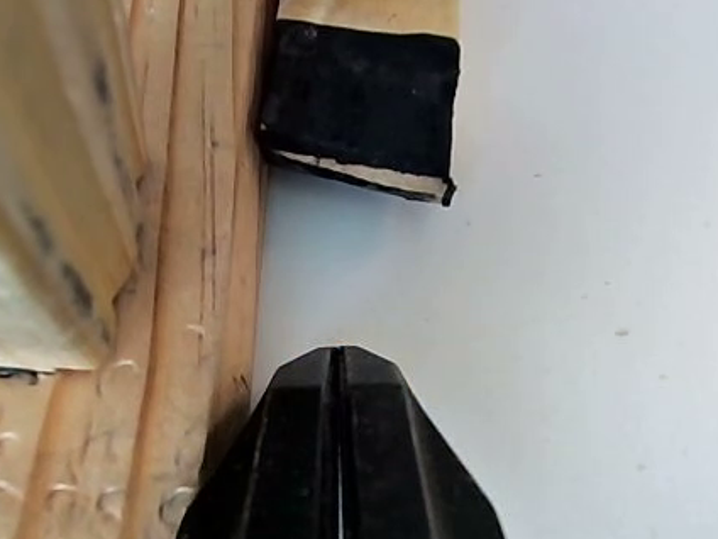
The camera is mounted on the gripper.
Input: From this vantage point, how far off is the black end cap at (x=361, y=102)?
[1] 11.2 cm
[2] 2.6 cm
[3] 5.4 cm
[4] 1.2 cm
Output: 1
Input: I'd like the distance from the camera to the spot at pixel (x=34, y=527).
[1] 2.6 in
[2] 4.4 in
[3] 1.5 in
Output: 1
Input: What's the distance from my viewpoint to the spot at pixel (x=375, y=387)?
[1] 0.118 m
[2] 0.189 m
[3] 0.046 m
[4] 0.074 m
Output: 4
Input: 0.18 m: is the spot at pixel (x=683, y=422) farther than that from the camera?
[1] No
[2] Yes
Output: 1
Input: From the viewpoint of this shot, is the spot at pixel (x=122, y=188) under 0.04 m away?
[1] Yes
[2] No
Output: 2
